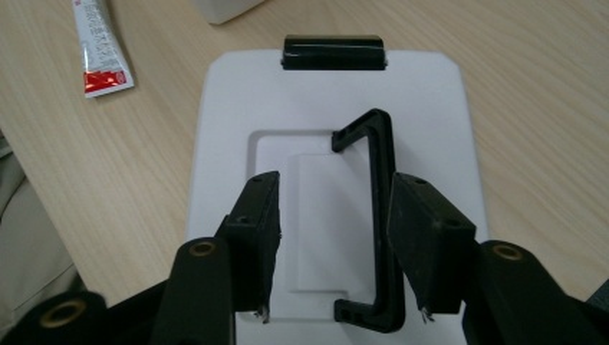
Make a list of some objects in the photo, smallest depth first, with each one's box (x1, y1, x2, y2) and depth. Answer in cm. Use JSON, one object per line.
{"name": "black plastic handle", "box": [332, 109, 405, 334], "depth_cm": 12.7}
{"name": "white plastic box", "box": [187, 50, 488, 345], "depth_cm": 19.9}

